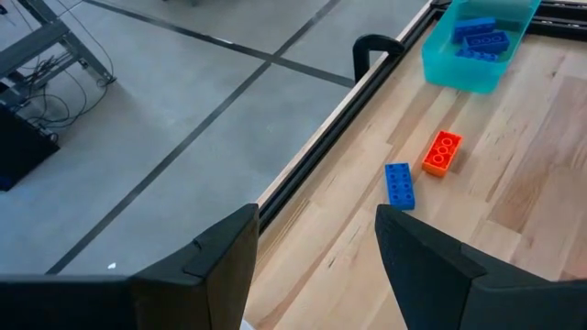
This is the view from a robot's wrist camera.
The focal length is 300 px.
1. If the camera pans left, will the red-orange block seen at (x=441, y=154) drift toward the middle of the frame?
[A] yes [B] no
B
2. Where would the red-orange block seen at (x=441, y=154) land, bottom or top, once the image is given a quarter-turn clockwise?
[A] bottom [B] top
A
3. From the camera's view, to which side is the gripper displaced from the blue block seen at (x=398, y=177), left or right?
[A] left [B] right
A
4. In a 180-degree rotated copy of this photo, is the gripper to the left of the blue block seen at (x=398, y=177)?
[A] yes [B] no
B
